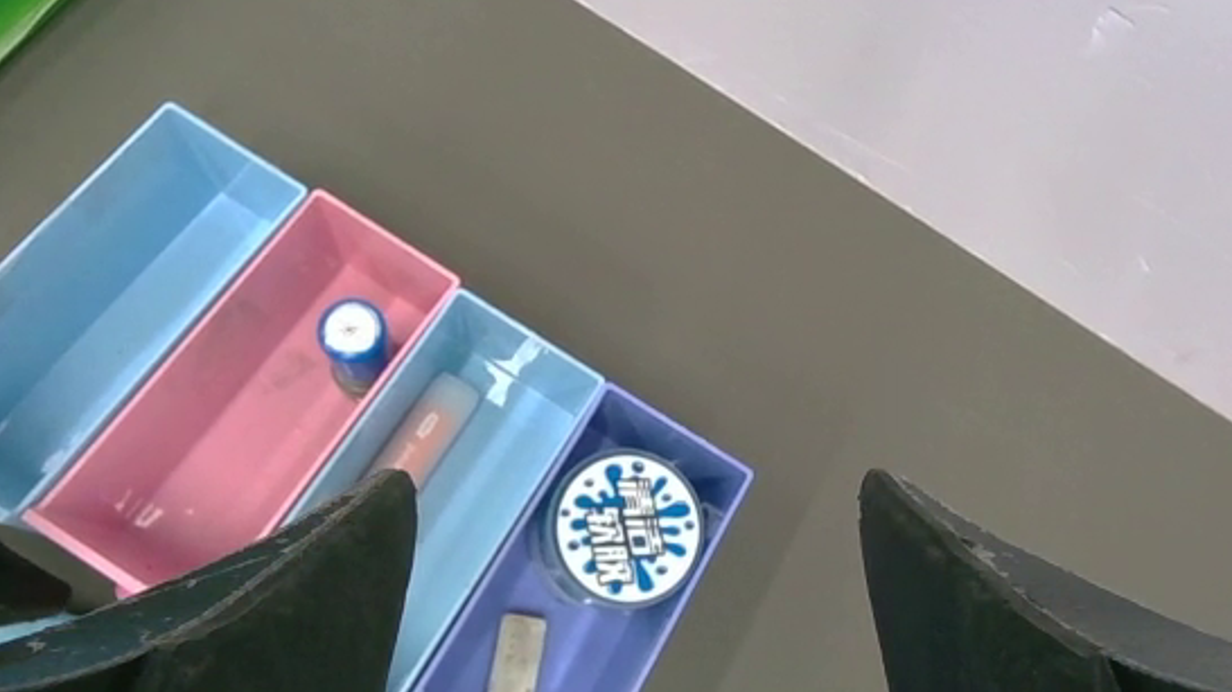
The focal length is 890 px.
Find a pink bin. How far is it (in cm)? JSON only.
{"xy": [199, 465], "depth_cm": 39.7}
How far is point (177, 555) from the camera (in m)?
0.39
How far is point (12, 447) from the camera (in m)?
0.38
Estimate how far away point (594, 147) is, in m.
0.48
